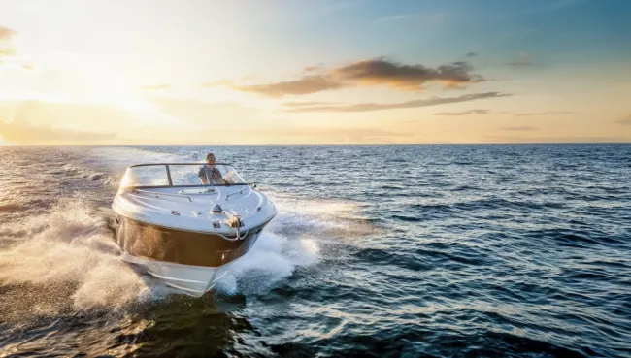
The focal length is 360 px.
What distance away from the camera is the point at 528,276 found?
10.4m

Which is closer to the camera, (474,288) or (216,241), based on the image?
(216,241)

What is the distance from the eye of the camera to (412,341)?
7.10 meters

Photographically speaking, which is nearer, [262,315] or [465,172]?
[262,315]

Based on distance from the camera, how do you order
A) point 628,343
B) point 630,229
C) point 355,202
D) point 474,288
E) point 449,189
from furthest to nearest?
point 449,189 → point 355,202 → point 630,229 → point 474,288 → point 628,343

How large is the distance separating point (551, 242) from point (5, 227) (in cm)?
2124

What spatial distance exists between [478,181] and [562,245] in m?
20.8

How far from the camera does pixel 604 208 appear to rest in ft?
68.2

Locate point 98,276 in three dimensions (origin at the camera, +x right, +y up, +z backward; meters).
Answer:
(-5.74, -2.57, -9.55)

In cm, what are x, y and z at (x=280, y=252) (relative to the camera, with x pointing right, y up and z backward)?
(-115, -240, -1178)

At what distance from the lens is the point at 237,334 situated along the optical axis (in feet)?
23.7

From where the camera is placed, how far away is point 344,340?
7.08 metres

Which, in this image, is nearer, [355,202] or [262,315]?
[262,315]

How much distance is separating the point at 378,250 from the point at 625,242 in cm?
1000

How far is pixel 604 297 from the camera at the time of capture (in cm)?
912

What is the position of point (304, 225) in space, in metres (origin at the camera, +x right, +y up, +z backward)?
(-0.48, -2.01, -15.62)

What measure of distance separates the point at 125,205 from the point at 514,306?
991 centimetres

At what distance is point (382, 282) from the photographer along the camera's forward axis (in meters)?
9.87

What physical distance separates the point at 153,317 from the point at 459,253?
31.7ft

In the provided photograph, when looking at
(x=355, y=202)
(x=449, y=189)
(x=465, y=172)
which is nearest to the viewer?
(x=355, y=202)

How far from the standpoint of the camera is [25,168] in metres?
43.9

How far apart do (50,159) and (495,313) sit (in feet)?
244

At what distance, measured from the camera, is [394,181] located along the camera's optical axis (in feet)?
111
